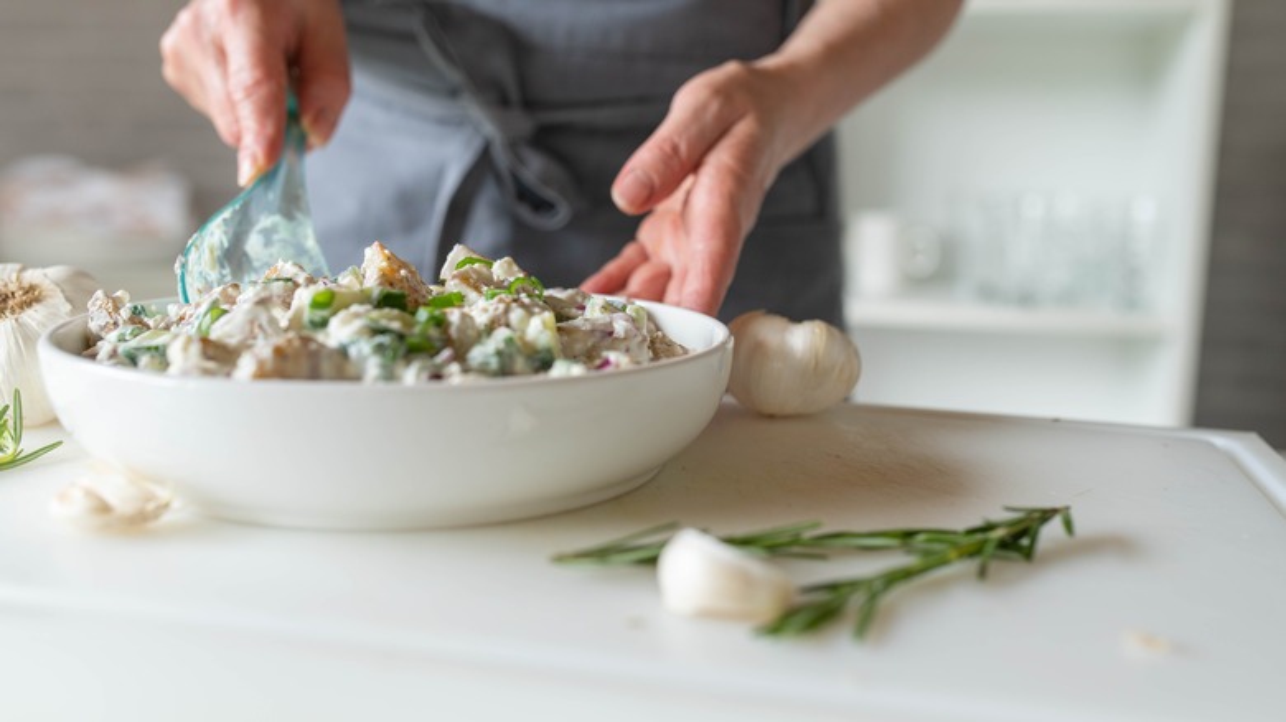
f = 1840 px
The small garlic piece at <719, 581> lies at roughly 0.55 meters from the camera.
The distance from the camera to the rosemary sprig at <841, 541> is 0.60 meters.
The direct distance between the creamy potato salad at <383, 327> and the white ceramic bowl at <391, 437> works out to 0.05 meters.
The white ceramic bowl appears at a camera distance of 0.58 meters.
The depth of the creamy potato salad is 0.62 meters.
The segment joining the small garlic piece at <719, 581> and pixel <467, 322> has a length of 0.15 meters.
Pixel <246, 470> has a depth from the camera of 0.60 meters.
